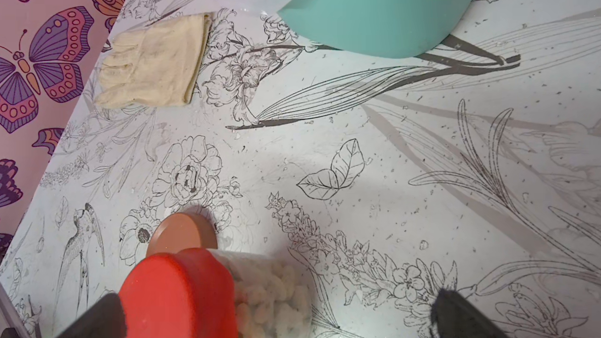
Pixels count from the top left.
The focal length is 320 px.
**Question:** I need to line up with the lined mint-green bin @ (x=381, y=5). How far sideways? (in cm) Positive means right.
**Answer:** 6.9

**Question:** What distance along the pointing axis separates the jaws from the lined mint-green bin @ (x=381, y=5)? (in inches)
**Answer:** 6.6

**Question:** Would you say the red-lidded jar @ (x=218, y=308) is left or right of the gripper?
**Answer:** left

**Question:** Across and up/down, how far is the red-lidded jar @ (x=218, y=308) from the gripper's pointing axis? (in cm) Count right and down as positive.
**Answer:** [-3.1, 6.0]

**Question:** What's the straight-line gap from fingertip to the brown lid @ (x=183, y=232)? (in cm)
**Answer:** 25.2

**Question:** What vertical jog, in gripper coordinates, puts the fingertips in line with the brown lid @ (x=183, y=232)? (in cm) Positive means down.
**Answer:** 14.2

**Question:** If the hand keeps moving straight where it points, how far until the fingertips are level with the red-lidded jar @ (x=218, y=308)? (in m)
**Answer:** 0.045

